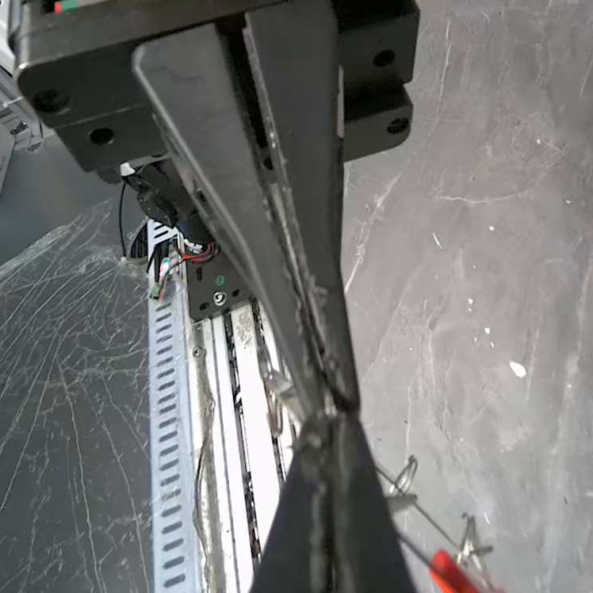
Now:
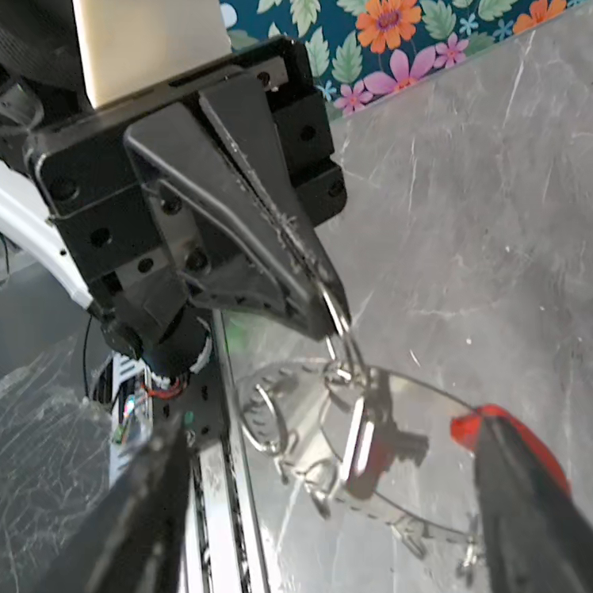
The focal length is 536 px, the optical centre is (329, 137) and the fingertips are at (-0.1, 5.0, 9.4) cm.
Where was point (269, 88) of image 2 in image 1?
out of view
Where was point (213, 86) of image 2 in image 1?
[267, 9]
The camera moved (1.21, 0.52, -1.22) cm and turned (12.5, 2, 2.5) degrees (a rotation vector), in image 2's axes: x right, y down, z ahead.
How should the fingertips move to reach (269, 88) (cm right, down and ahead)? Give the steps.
Match in image 1: out of view, so can't triangulate
Estimated depth: about 20.1 cm
Right of the camera = (x - centre x) * depth / focal length = (269 - 329) * 20.1 / 536 = -2.2 cm
Down from the camera = (y - centre y) * depth / focal length = (88 - 137) * 20.1 / 536 = -1.8 cm
Offset = (right, down, depth) - fingertips = (-2.2, -1.8, 20.1) - (-0.1, 5.0, 9.4) = (-2.1, -6.8, 10.7) cm
Would closing now pinch that exact spot? no
